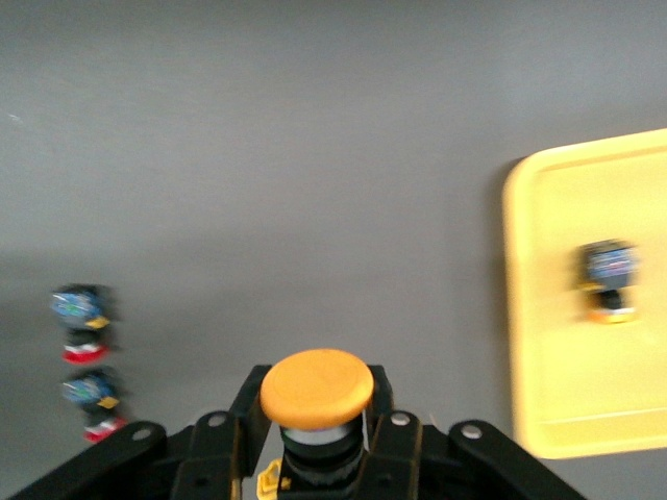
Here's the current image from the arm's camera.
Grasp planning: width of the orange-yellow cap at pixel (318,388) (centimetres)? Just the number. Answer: 3.7
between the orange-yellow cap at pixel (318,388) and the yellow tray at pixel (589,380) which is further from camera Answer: yellow tray
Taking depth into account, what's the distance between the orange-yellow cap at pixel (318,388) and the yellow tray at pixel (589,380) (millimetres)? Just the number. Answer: 428
